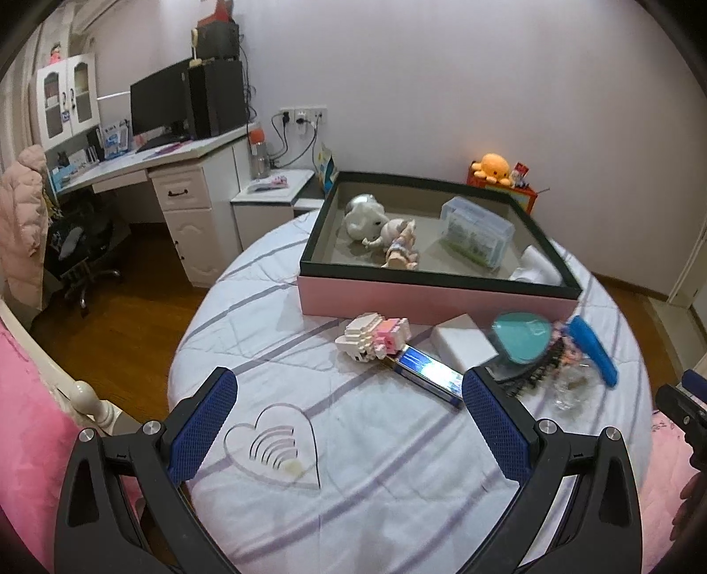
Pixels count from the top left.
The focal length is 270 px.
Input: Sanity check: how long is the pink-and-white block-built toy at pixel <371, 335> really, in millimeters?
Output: About 59 millimeters, I think.
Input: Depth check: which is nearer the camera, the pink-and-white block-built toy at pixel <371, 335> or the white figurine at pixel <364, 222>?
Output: The nearer one is the pink-and-white block-built toy.
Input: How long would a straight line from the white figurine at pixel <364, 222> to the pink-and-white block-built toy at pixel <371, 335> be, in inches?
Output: Around 6.0 inches, point to point.
